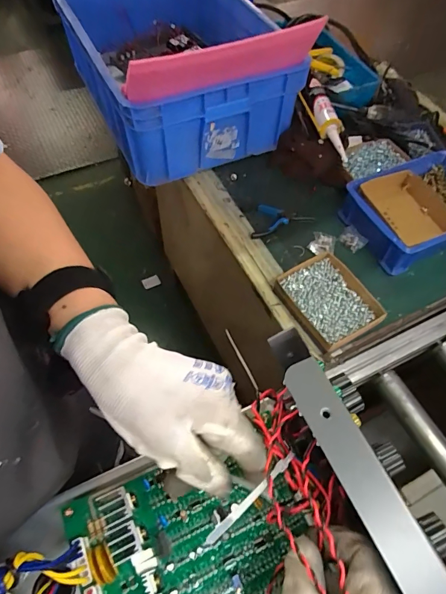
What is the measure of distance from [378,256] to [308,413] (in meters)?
0.655

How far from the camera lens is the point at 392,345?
2.354 ft

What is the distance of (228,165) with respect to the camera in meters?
0.947

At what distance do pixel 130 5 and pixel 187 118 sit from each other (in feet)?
1.766

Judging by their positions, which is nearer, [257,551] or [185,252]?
[257,551]

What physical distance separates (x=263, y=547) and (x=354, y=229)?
70.3 cm

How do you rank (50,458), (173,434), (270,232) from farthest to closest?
(270,232), (50,458), (173,434)

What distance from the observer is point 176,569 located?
263mm

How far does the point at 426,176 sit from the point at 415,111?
0.300m

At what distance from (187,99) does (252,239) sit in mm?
303

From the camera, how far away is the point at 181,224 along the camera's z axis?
3.678 ft

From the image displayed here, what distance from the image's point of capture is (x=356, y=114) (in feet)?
3.285

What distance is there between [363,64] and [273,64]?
17.55 inches

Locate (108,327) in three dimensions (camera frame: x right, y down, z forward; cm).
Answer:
(-7.4, 2.0, 24.7)

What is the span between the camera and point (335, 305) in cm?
73.7

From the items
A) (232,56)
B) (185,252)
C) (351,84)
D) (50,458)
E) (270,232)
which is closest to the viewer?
(50,458)

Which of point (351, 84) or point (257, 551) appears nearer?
point (257, 551)

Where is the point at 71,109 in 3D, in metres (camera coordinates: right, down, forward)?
(-0.857, -1.057, 2.220)

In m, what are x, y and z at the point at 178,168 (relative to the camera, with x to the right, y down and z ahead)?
(-0.101, -0.294, 0.889)

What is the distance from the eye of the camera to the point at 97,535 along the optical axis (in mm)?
271

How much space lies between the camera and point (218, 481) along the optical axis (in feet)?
0.807

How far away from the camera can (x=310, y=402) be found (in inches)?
8.71

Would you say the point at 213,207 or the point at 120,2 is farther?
the point at 120,2
